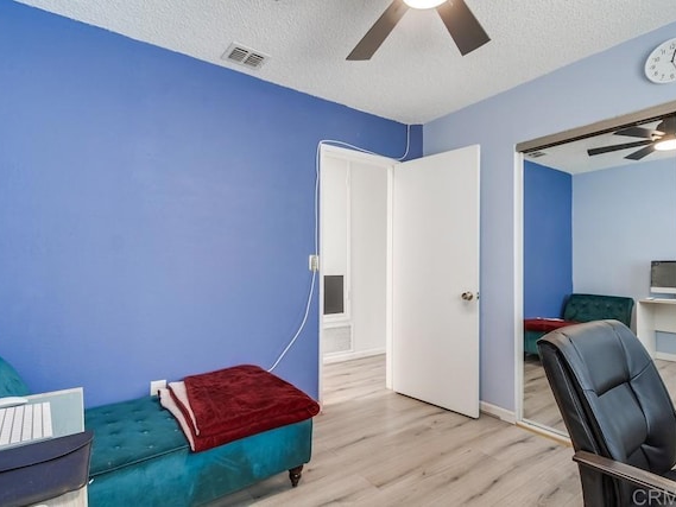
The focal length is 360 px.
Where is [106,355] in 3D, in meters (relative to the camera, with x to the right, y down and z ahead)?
(-1.36, 0.60, 2.05)

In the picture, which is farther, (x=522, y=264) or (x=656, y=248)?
(x=522, y=264)

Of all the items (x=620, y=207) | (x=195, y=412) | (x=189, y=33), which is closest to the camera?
(x=195, y=412)

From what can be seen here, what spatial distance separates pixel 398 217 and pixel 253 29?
6.62ft

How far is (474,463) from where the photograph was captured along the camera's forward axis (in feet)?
7.28

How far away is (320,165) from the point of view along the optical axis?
2.97 meters

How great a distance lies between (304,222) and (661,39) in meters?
2.48

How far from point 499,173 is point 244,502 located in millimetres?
2873

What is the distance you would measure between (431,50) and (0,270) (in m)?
2.78

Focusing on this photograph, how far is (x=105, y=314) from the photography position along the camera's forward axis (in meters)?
2.05

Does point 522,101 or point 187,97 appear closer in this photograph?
point 187,97

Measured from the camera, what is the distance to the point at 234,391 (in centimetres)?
203

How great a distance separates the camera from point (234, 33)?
2121 mm

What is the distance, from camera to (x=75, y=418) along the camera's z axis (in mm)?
1119

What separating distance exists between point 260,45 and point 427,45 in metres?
1.05

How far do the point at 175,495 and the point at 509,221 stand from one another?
9.21ft

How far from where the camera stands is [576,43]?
2.27 m

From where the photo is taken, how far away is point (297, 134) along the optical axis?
285cm

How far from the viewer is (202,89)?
2416 mm

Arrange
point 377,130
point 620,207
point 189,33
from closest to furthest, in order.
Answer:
point 189,33 → point 620,207 → point 377,130

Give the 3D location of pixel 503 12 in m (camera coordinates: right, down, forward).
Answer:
(0.89, -1.31, 1.97)

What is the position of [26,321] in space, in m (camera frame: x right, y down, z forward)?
(-1.65, 0.36, 1.84)

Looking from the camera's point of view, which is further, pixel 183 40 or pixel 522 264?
pixel 522 264
